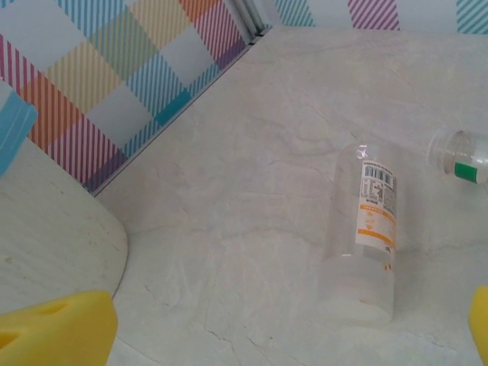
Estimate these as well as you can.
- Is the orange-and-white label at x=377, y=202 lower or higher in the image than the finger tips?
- The orange-and-white label at x=377, y=202 is higher in the image.
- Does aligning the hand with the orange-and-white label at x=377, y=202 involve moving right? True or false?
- true
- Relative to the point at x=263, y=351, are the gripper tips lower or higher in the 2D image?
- In the 2D image, the gripper tips appear higher than the point at x=263, y=351.
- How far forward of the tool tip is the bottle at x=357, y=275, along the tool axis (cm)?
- 13.1 cm in the pointing direction.
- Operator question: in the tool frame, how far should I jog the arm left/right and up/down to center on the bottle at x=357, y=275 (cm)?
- Move the gripper 5.0 cm right and 10.9 cm down.
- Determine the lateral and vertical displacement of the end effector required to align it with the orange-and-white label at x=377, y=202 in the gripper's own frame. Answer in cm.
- Move 7.2 cm right and 7.7 cm down.
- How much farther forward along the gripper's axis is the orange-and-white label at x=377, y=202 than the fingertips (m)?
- That'd be 0.181 m.
